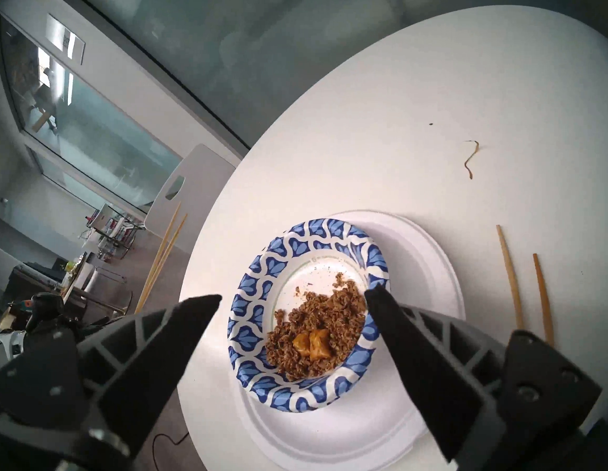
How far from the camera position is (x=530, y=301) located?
16.8cm

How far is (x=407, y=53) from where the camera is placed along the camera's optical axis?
46.3cm

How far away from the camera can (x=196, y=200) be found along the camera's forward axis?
42.31 inches

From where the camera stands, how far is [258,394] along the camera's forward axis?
0.20 meters

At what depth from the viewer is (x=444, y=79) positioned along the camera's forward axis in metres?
0.35

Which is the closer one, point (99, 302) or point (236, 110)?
point (236, 110)

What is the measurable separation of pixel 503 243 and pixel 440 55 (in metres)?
0.38

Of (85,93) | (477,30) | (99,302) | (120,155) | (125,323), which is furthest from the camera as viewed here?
(99,302)

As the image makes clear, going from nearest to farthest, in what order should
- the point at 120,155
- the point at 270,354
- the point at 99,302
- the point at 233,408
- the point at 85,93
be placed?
the point at 270,354
the point at 233,408
the point at 85,93
the point at 120,155
the point at 99,302

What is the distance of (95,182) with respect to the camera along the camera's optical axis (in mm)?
3308

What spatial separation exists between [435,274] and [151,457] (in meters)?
2.26

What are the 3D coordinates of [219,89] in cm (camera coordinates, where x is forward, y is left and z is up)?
(103.4, 36.2, 63.9)

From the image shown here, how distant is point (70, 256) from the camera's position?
4589mm

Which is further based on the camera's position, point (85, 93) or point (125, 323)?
point (85, 93)

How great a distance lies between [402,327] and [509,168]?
0.24 m

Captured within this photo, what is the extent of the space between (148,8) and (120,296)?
378.4cm

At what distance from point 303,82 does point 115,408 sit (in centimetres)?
103.8

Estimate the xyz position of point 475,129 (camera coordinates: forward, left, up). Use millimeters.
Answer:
(276, -201, 123)

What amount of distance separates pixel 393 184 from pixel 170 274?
9.536ft

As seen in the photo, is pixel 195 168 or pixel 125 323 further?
pixel 195 168

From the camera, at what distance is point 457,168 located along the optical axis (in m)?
0.27

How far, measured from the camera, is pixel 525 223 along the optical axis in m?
0.20

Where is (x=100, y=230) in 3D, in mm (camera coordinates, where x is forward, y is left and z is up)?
(3899, 3496, 75)
